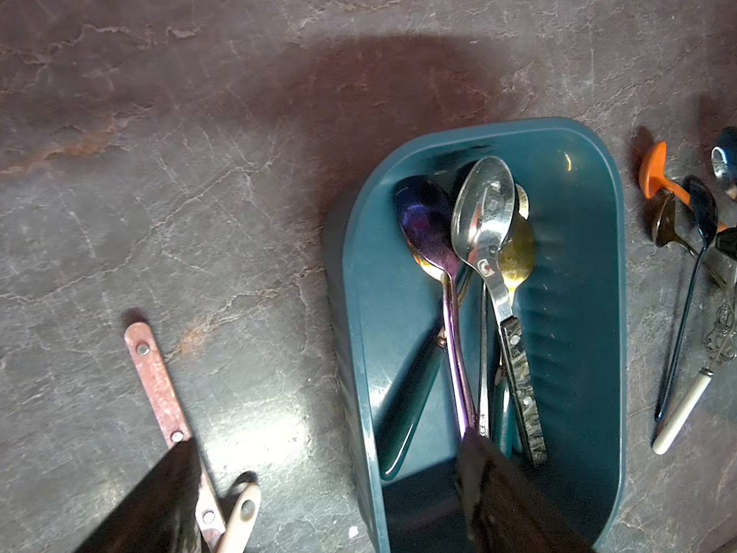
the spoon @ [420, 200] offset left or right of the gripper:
right: 53 millimetres
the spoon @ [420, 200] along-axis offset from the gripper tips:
145 millimetres
